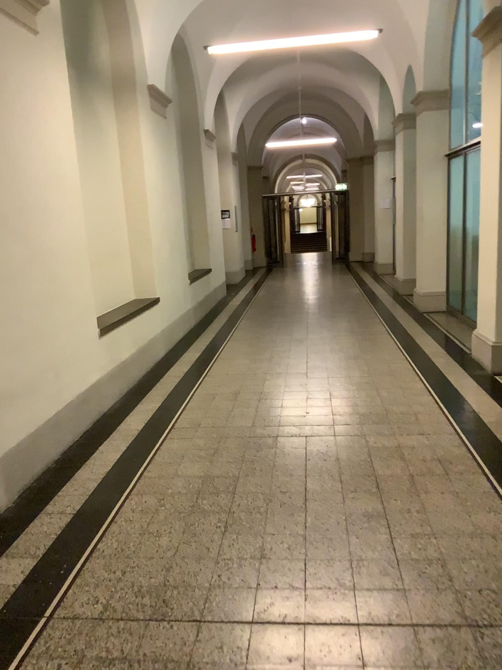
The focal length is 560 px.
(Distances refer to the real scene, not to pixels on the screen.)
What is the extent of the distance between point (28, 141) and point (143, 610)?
284 cm

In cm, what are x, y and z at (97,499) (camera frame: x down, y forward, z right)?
(97, 313, -86)

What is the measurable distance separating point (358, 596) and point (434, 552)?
0.47 metres

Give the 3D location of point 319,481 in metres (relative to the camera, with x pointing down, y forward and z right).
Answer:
(0.88, 3.19, 0.40)

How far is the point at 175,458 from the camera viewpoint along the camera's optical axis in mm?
3617

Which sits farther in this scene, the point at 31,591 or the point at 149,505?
the point at 149,505

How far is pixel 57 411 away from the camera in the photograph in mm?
3840

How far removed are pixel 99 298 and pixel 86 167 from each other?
3.61 ft

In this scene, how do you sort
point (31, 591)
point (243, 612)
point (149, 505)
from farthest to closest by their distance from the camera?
point (149, 505), point (31, 591), point (243, 612)

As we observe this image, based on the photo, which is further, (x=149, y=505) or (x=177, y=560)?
(x=149, y=505)

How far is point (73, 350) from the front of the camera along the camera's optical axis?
4137 millimetres

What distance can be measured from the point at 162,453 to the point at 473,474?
1940mm

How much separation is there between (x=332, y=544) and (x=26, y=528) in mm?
1573

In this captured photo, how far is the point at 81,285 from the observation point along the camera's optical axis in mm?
4340

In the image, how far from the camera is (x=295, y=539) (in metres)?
2.64

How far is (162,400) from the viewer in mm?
4789

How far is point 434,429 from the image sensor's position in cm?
381

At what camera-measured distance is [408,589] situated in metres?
2.24

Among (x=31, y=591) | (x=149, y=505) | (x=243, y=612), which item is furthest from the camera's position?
(x=149, y=505)

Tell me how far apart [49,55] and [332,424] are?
3.32m

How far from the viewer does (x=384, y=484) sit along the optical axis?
3105 mm

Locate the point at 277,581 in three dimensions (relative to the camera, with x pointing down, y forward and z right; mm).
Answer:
(1070, 2346, 115)
